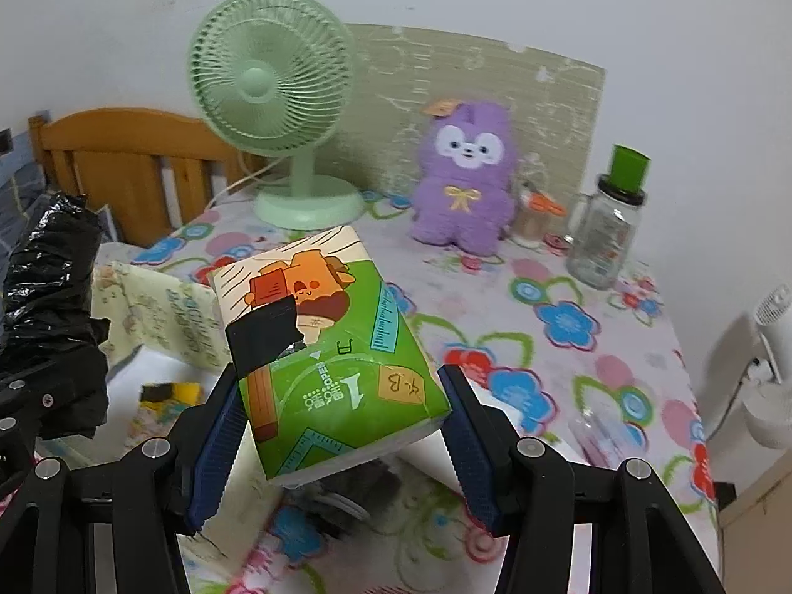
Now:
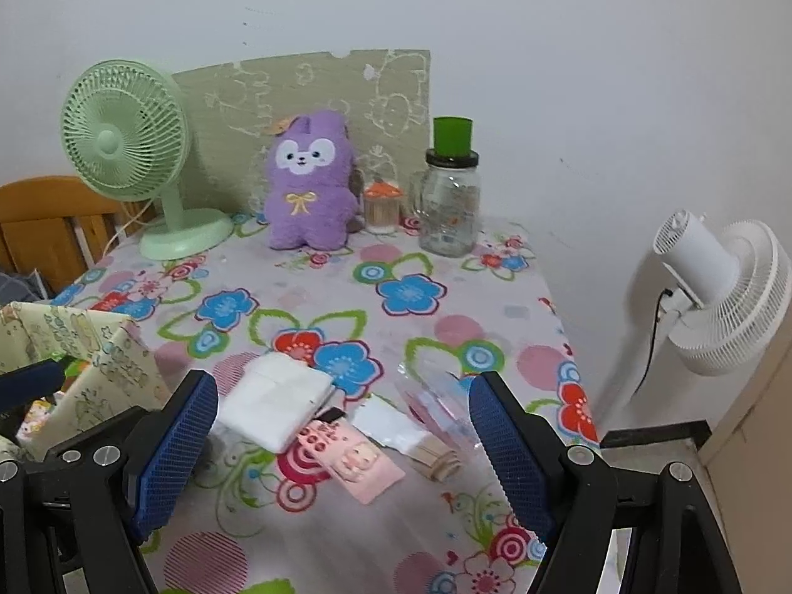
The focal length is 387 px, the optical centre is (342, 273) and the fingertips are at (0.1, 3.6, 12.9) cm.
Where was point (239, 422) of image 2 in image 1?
[425, 456]
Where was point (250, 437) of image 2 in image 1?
[438, 476]
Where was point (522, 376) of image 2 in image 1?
[665, 430]
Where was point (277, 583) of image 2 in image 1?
out of view
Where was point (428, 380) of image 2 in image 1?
[607, 426]
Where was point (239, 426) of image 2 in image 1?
[426, 461]
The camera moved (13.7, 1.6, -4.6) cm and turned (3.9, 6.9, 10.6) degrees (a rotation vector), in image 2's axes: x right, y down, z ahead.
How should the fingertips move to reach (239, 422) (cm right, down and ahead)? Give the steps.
Match in image 1: (425, 456)
Lens distortion: too large to triangulate
Depth by eye ≈ 27.9 cm
Right of the camera ≈ -8.0 cm
Down from the camera ≈ 11.6 cm
Offset = (right, down, depth) - fingertips = (-8.0, 11.6, 27.9) - (0.1, 3.6, 12.9) = (-8.1, 8.0, 15.0) cm
Would closing now pinch that exact spot? no
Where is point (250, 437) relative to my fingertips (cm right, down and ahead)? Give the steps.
Match in image 1: (438, 476)
Lens distortion: too large to triangulate
Depth by eye ≈ 27.3 cm
Right of the camera ≈ -7.1 cm
Down from the camera ≈ 12.6 cm
Offset = (right, down, depth) - fingertips = (-7.1, 12.6, 27.3) - (0.1, 3.6, 12.9) = (-7.2, 9.0, 14.4) cm
Would closing now pinch that exact spot? no
